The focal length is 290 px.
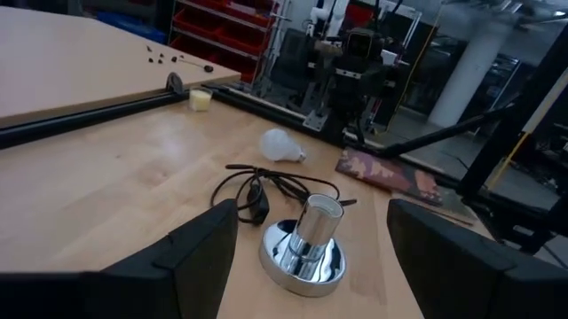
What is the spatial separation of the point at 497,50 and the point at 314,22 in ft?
10.150

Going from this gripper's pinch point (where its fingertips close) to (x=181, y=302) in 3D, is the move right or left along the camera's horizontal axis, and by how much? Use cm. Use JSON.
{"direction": "left", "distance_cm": 3.3}

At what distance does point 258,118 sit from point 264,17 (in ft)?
10.236

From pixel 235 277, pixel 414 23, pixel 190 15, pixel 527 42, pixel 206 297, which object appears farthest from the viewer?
pixel 527 42

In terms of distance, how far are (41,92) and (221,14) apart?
311.6cm

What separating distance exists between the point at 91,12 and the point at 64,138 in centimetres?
307.2

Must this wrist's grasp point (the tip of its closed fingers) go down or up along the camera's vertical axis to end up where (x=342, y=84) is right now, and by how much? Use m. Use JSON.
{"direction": "up", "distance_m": 0.174}

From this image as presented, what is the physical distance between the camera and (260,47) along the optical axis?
11.346 feet

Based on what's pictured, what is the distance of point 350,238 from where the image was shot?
0.398 m

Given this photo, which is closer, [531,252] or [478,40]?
[531,252]

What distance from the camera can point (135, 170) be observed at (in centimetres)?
37.6

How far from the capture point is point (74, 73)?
0.572 meters

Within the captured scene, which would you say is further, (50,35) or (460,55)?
(460,55)

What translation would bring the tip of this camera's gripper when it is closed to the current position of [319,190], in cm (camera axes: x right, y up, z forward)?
(4.8, -2.9, 38.6)

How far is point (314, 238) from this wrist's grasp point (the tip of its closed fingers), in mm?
201

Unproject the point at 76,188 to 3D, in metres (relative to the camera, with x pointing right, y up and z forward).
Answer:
(-0.229, -0.028, 0.311)

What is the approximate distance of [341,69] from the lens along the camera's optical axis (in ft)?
1.861

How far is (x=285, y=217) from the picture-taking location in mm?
398

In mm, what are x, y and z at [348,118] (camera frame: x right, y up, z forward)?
(154, 109, 709)

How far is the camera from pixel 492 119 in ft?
2.027

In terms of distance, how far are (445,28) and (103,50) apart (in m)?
4.730

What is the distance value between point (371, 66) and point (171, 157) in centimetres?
40.5

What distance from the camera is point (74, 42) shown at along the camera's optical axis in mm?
778

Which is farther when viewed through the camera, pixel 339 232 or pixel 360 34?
pixel 360 34

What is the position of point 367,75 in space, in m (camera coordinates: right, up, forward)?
(0.152, 0.160, 0.530)

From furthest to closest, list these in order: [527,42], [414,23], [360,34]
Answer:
[527,42] → [414,23] → [360,34]

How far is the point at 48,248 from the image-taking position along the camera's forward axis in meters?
0.237
